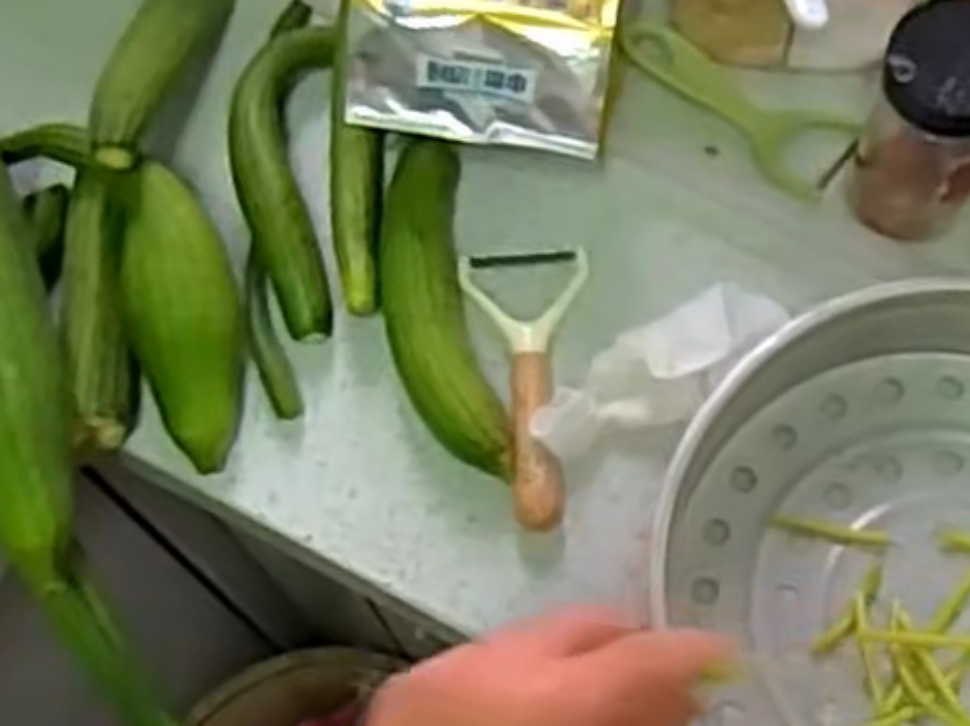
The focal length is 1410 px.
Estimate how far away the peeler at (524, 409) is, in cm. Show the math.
Endpoints: (581, 253), (528, 532)
True size ~ 12.9 cm
Size in pixels = sqrt((581 - 528)**2 + (532 - 253)**2) = 284 px
Depth = focal length * true size / size in pixels = 1410 * 12.9 / 284 = 64.0 cm
